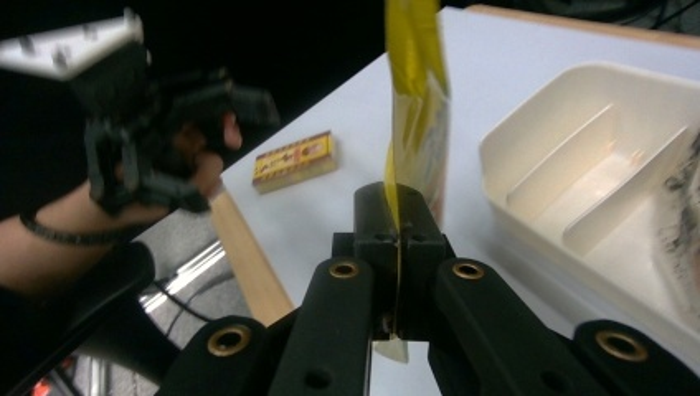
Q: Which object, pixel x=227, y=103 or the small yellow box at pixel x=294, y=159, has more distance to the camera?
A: small yellow box at pixel x=294, y=159
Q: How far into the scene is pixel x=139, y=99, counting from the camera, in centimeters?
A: 26.5
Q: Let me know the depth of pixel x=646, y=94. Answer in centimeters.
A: 27.7
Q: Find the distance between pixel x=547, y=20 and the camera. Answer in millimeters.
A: 517
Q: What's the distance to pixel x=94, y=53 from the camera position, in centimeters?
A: 22.8
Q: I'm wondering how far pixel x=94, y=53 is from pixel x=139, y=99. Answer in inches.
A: 1.7
